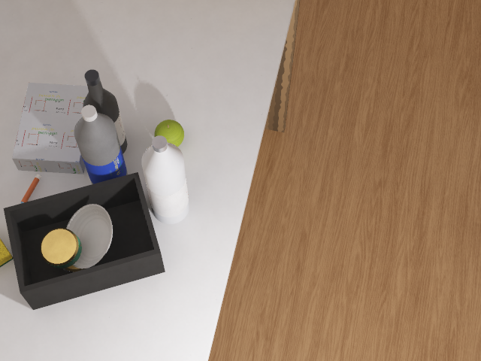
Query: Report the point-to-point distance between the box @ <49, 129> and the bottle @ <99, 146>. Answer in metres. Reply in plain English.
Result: Around 0.27 m.
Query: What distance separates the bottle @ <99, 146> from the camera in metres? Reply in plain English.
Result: About 1.65 m from the camera.
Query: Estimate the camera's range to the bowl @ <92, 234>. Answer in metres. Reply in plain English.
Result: Its depth is about 1.75 m.
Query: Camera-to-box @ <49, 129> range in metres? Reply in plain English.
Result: I'd estimate 1.87 m.
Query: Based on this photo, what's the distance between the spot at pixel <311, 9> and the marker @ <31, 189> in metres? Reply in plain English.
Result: They're about 1.58 m apart.
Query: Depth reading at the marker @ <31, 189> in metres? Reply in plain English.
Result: Roughly 1.85 m.
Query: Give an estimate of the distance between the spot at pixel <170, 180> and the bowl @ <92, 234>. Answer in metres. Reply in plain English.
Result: I get 0.25 m.
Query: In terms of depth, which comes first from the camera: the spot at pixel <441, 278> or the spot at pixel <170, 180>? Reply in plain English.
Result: Going with the spot at pixel <170, 180>.
